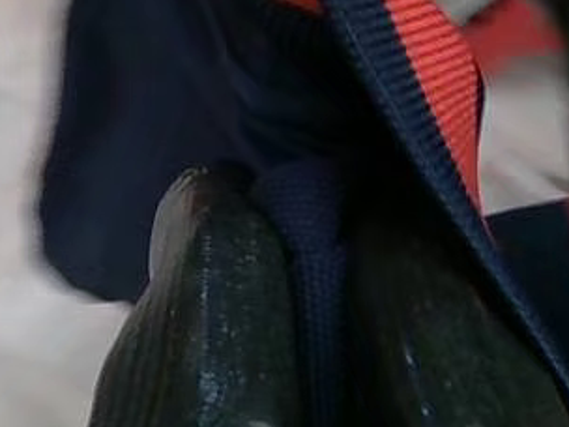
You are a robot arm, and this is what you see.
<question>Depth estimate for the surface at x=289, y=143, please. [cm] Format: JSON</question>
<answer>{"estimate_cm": 8.3}</answer>
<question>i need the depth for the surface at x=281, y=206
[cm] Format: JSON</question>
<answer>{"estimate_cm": 7.1}</answer>
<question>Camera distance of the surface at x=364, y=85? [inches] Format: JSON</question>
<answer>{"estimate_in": 2.8}</answer>
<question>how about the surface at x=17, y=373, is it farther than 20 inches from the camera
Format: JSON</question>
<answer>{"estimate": true}</answer>
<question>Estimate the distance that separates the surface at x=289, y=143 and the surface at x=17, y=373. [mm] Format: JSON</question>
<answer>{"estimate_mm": 860}</answer>
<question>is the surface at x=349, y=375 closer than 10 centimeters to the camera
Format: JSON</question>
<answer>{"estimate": true}</answer>
